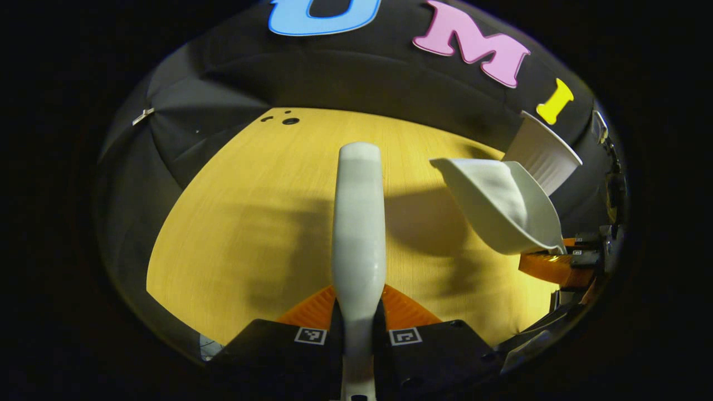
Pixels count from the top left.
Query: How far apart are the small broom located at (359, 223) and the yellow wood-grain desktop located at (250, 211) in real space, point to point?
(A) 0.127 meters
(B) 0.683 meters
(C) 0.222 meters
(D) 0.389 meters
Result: C
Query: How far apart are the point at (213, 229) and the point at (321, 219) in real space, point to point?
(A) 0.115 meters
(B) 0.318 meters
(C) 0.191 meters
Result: C
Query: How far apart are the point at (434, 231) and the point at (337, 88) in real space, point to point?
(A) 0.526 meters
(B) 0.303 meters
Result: A
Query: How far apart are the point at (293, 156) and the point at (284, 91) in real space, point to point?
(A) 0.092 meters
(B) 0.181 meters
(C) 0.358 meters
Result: C
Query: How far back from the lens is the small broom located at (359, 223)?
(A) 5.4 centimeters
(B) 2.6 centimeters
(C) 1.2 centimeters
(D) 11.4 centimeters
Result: D
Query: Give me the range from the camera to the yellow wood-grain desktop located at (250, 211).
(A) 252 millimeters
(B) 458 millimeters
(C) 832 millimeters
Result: A
